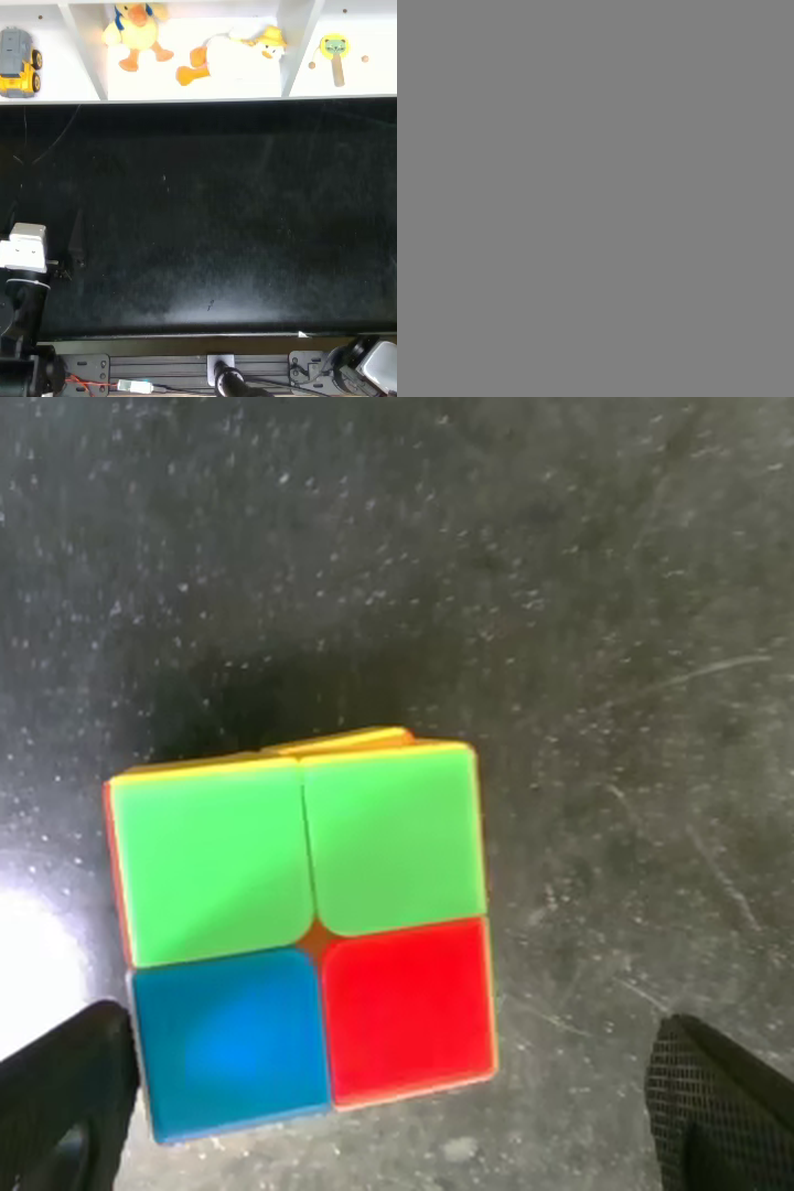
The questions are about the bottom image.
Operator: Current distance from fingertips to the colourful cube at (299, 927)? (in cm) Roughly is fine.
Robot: roughly 2 centimeters
